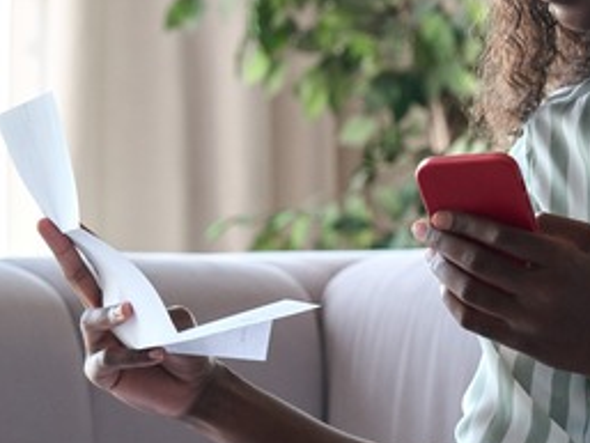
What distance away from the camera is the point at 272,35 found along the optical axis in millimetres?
3733

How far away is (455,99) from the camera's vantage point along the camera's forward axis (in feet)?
12.2

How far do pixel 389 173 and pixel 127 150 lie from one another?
515 mm

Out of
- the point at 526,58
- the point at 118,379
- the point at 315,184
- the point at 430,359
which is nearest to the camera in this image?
the point at 118,379

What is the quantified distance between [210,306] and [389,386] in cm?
23

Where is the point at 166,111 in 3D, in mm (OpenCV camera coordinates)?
(-229, -197, 4261)

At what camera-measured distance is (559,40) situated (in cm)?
185

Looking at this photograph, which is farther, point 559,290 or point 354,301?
point 354,301

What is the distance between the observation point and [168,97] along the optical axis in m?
4.26

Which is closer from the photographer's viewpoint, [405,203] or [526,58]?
[526,58]

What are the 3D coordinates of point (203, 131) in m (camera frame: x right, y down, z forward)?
(-0.17, -0.16, 4.36)

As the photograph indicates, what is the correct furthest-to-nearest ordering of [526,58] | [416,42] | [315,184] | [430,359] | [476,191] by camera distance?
[315,184]
[416,42]
[430,359]
[526,58]
[476,191]

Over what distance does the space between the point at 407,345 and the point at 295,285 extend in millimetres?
185

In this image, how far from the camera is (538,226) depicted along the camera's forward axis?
4.39ft

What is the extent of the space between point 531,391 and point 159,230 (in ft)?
8.44

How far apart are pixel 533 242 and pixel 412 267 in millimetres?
1406

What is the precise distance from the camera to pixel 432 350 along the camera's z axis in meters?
2.62

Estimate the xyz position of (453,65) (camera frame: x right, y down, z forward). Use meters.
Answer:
(0.24, -0.24, 3.64)

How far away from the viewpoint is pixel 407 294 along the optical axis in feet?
8.79

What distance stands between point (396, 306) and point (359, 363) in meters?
0.09

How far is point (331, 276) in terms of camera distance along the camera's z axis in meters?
2.87

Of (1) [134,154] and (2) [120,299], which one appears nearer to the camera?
(2) [120,299]

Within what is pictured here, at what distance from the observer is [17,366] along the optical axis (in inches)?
93.6
